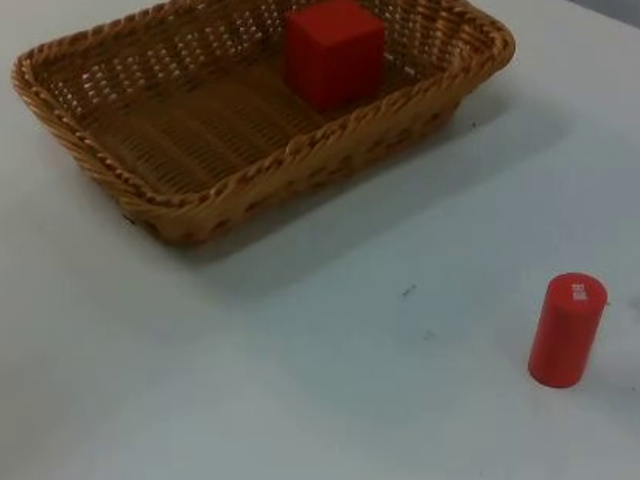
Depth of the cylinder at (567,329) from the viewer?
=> 481 millimetres
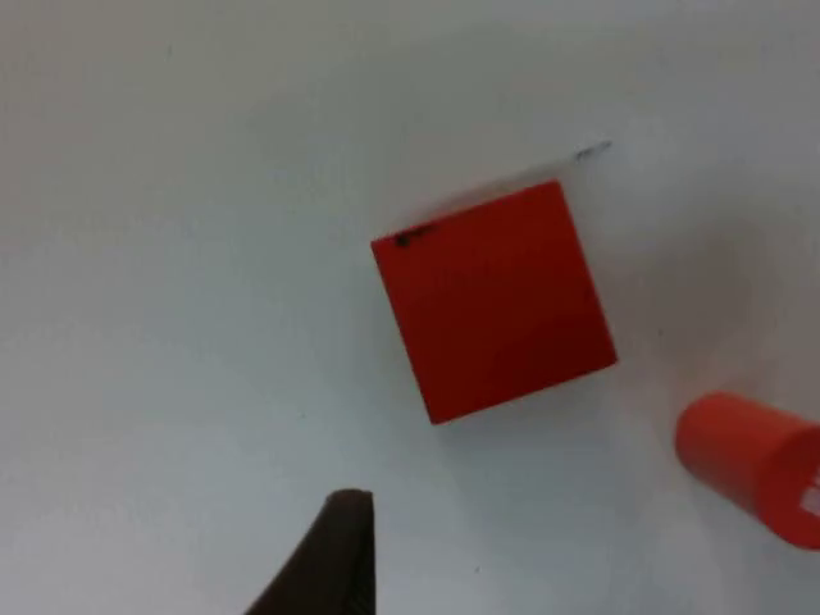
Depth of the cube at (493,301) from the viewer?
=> 193 millimetres
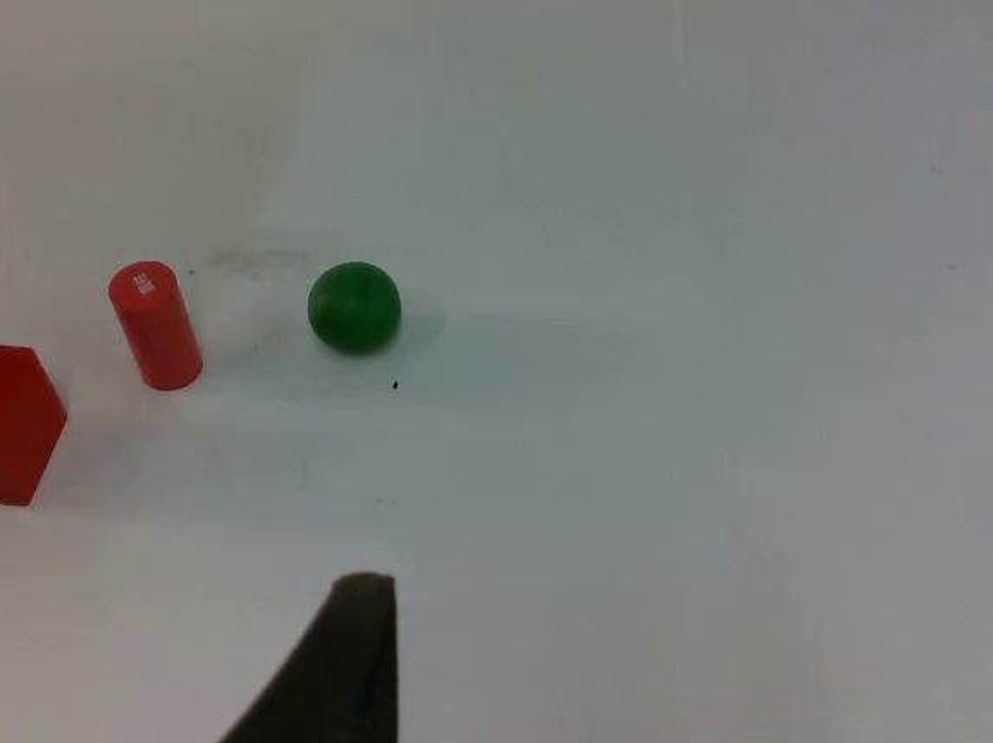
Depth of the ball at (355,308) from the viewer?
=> 486 millimetres
